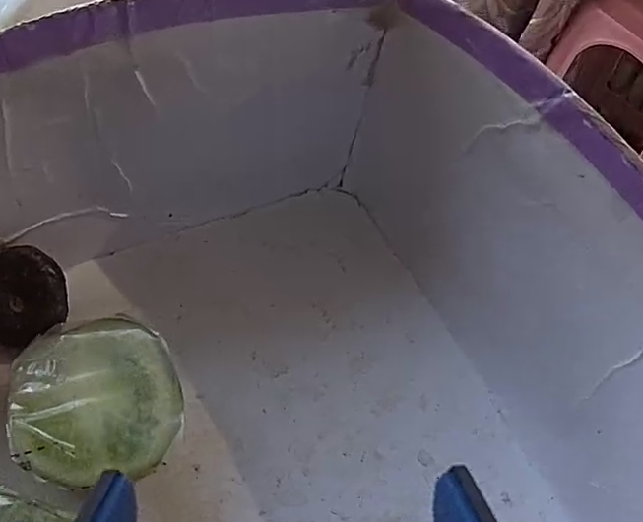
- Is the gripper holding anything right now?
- No, there is nothing between the gripper's two blue fingertips.
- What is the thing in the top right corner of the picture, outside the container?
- A pink object with an arched opening
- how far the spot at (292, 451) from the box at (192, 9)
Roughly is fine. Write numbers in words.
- Six inches
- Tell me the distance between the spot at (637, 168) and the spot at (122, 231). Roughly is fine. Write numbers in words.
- Eight inches
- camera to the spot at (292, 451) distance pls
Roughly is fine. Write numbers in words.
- Eight inches
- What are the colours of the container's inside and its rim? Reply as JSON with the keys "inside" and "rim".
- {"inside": "white", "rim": "purple"}
